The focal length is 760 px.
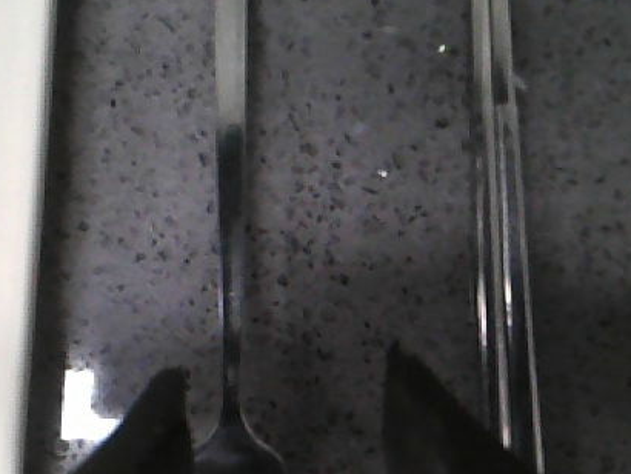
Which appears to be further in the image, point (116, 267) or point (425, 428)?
point (116, 267)

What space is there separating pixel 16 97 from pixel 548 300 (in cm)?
13.1

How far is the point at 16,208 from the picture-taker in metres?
0.17

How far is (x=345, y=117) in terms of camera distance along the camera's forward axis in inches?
6.99

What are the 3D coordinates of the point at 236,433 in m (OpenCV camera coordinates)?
(-0.018, 0.044, 0.169)

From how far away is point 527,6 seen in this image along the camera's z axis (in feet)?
0.59

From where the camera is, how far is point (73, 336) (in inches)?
6.89

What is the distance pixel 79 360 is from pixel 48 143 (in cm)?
5.2

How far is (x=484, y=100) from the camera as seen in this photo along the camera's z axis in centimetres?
17.7

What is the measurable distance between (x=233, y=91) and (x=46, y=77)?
0.04 meters

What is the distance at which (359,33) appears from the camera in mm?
178

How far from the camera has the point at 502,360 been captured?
0.18 m

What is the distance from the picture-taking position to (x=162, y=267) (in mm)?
176

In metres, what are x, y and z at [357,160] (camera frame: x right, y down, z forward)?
(0.010, -0.018, 0.177)

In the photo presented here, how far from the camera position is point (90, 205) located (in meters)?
0.17

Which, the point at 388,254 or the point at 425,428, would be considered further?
the point at 388,254

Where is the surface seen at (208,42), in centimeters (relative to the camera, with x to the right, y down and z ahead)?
(-2.5, -4.6, 17.7)

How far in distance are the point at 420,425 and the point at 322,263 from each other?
0.09 metres

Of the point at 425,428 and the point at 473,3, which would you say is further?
the point at 473,3

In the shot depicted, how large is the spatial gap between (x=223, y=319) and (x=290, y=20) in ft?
0.23

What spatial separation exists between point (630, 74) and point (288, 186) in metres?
0.08
